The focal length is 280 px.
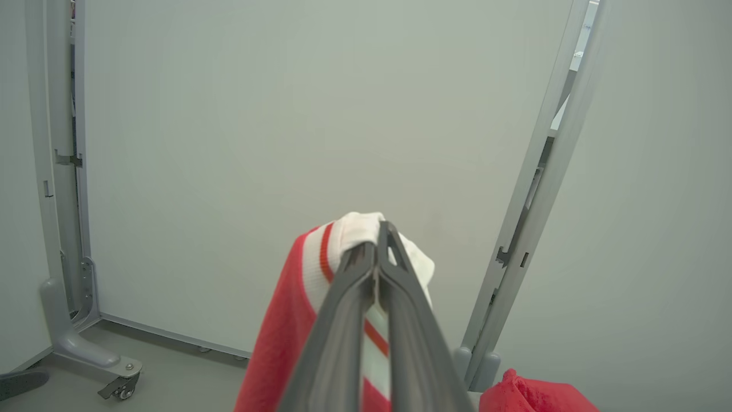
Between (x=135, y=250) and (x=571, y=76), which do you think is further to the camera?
(x=135, y=250)

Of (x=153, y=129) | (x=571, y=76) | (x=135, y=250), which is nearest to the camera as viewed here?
(x=571, y=76)

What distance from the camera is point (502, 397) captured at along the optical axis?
0.29m

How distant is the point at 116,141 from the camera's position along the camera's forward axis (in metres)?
0.61

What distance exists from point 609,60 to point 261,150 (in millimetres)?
704

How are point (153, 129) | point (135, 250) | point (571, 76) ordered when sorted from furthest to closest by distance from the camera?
point (135, 250)
point (153, 129)
point (571, 76)

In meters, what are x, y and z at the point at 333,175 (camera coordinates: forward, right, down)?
(0.596, -0.069, -0.064)

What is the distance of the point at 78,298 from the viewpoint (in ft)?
2.25

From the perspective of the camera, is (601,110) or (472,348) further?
(472,348)

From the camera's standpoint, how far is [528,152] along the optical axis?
1.839 ft

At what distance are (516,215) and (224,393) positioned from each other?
0.81 m

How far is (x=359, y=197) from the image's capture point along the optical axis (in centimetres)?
60.4

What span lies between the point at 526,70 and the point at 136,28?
778 millimetres

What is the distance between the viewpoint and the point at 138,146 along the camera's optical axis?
612 millimetres

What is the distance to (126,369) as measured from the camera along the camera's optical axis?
0.60m

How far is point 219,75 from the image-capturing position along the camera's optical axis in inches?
21.96

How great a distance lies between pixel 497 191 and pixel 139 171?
2.602ft

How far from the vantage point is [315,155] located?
58.9 centimetres

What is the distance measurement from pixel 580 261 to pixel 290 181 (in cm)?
64.8

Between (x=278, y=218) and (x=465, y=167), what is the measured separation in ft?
1.37

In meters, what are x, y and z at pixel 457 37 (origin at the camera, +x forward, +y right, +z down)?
(0.516, 0.171, -0.314)

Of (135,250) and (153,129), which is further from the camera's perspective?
(135,250)

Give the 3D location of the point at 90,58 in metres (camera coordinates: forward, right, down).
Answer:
(0.566, -0.589, -0.317)
